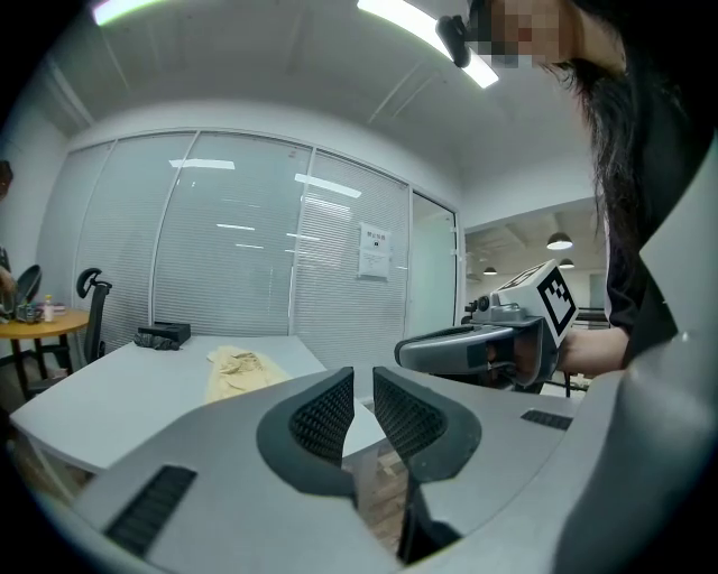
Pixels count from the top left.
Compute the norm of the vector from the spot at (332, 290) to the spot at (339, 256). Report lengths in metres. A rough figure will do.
approx 0.3 m
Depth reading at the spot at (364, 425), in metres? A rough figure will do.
The spot at (364, 425) sits about 0.4 m away.
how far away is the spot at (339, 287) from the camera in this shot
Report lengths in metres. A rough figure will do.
The depth is 1.4 m.
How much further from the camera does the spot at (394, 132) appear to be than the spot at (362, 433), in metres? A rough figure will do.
It's 1.4 m farther away.
